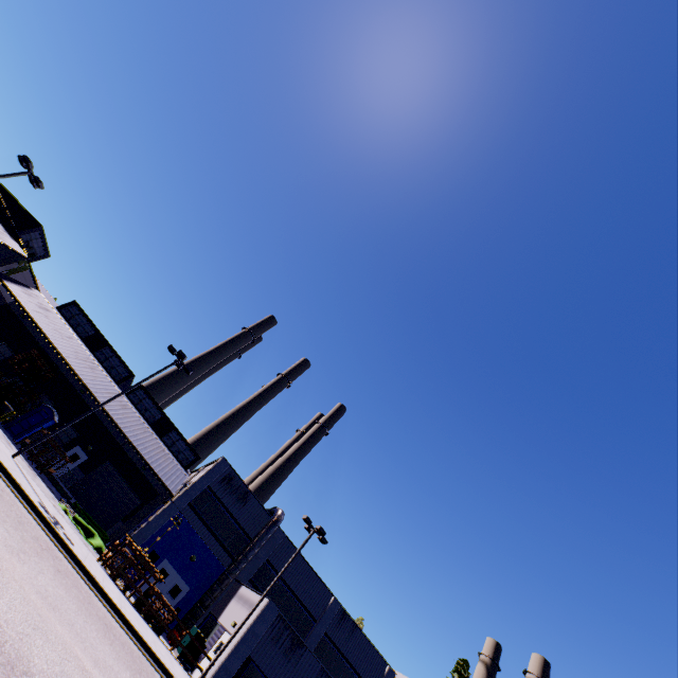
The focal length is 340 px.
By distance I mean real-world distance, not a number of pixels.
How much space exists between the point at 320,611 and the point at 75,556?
23.1 m

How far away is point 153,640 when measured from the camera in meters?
16.1

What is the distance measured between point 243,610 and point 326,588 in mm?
10666

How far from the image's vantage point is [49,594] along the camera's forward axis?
9.16 m

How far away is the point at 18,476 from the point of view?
15.5 meters

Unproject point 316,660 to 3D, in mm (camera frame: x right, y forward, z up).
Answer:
(-1419, 21125, -20036)

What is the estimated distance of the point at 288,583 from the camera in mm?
29125

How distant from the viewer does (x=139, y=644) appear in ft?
46.4

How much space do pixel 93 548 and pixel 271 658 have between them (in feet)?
42.4

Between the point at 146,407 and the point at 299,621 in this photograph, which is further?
the point at 146,407

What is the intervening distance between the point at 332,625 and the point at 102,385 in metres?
29.8

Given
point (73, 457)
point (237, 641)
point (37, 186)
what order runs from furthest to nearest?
point (73, 457) > point (37, 186) > point (237, 641)

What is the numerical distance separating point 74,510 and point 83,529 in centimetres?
401

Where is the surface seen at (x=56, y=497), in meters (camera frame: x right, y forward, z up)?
(-19.88, 23.88, -11.15)

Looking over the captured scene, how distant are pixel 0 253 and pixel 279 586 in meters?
36.9

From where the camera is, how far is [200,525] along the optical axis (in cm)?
2750

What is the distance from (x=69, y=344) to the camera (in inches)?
1230

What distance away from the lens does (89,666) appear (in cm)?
811

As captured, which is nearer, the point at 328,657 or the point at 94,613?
the point at 94,613

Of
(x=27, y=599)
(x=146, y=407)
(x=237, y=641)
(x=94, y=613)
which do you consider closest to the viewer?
(x=27, y=599)

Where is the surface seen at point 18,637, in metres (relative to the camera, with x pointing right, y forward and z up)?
(-5.85, 6.18, -5.44)

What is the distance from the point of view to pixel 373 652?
30.5 metres
